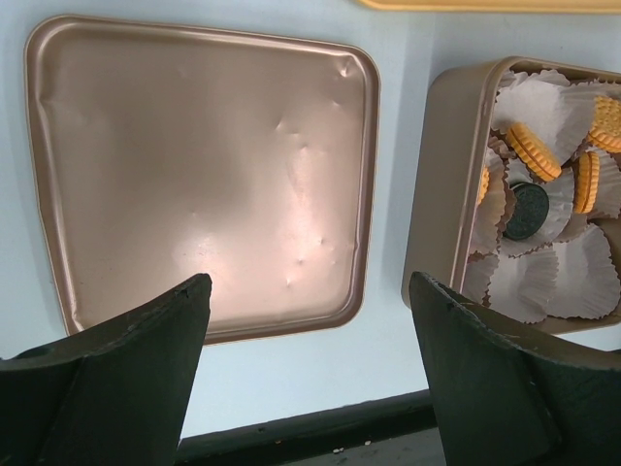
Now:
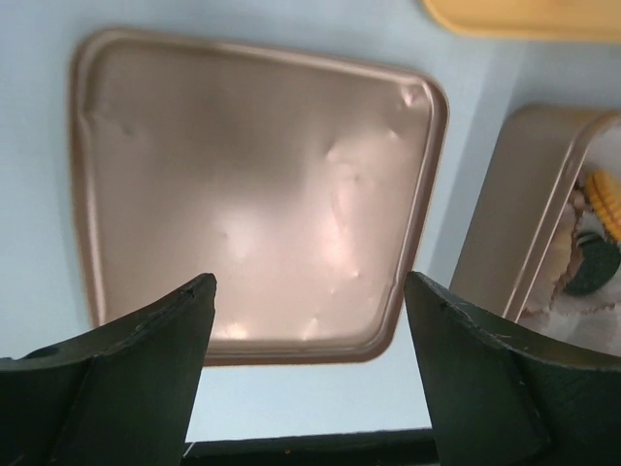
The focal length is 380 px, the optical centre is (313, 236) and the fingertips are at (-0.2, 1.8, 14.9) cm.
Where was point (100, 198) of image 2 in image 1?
[63, 184]
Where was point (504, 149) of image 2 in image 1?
[432, 110]
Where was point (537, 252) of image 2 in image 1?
[471, 199]
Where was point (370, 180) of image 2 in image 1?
[319, 148]
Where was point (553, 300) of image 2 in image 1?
[499, 243]
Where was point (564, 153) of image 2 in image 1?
[479, 100]
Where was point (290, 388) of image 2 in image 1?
[272, 366]
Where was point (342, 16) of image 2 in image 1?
out of view
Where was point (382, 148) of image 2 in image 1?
[326, 117]
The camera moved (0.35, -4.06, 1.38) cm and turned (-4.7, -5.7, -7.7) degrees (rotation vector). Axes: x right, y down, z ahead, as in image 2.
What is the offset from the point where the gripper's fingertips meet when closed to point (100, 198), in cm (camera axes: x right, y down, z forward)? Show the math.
Same point in image 1: (63, 184)
Lens distortion: small
Corrected for the turn = (63, 184) rotated by (4.7, 5.7, 7.7) degrees = (121, 126)
Shift in y = 126 - 198 = -72 px
Pixels from centre = 126 - 236 = -110 px
Depth = (focal length · move down - pixels from centre · move ahead) / shift = (380 · (-4.06) - (-110) · 1.38) / (-72) = (-1542.8 - (-151.8)) / (-72) = -1391 / (-72) = 19.3 cm
Right of the camera ≈ -11.0 cm
Down from the camera ≈ -1.9 cm
Offset = (right, down, depth) - fingertips = (-11.0, -1.9, 19.3) - (-0.2, 1.8, 14.9) = (-10.8, -3.7, 4.4) cm
Between the fingers? no
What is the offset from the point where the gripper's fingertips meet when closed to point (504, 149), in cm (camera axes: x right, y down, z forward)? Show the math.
Same point in image 1: (432, 110)
Lens distortion: small
Corrected for the turn = (432, 110) rotated by (4.7, 5.7, 7.7) degrees = (499, 90)
Shift in y = 90 - 149 = -59 px
Pixels from centre = 90 - 236 = -146 px
Depth = (focal length · move down - pixels from centre · move ahead) / shift = (380 · (-4.06) - (-146) · 1.38) / (-59) = (-1542.8 - (-201.48)) / (-59) = -1341.32 / (-59) = 22.7 cm
Right of the camera = (x - centre x) · depth / focal length = (504 - 313) · 22.7 / 380 = 11.4 cm
Down from the camera = (y - centre y) · depth / focal length = (149 - 236) · 22.7 / 380 = -5.2 cm
Offset = (right, down, depth) - fingertips = (11.4, -5.2, 22.7) - (-0.2, 1.8, 14.9) = (11.6, -7.0, 7.8) cm
Between the fingers? no
